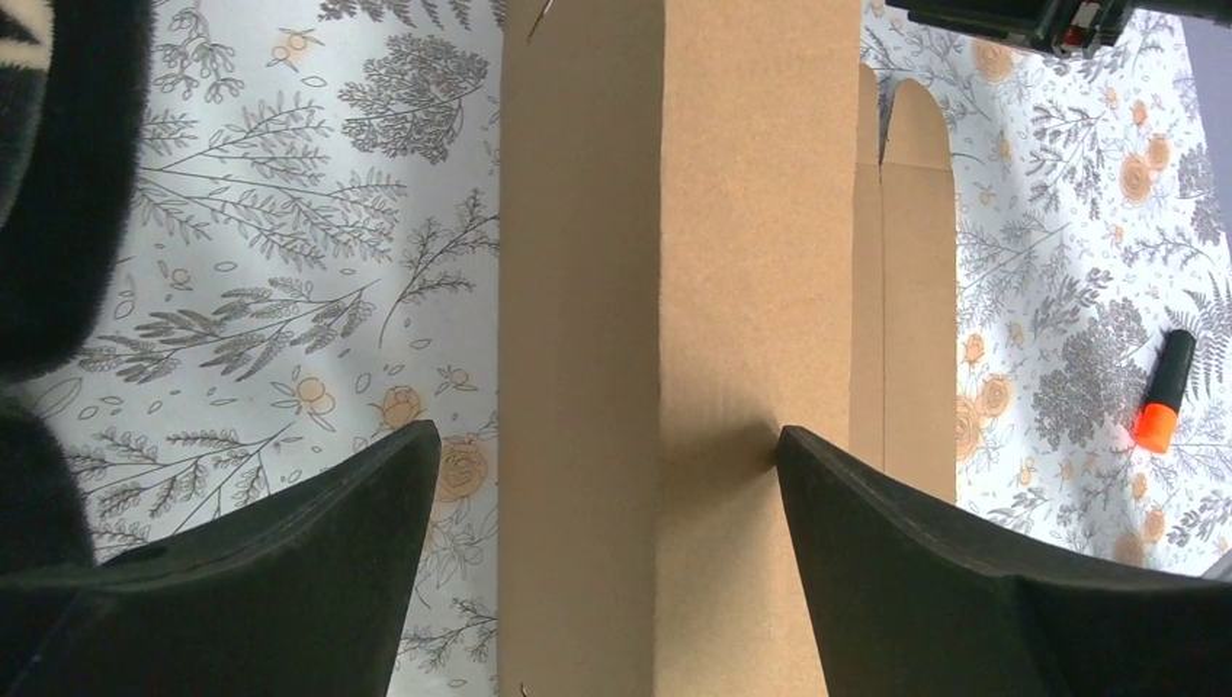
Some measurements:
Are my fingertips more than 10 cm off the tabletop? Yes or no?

Yes.

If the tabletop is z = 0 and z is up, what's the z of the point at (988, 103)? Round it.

It's 0 cm up.

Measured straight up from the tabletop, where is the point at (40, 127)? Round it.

Its height is 2 cm.

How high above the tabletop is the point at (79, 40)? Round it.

It's 2 cm up.

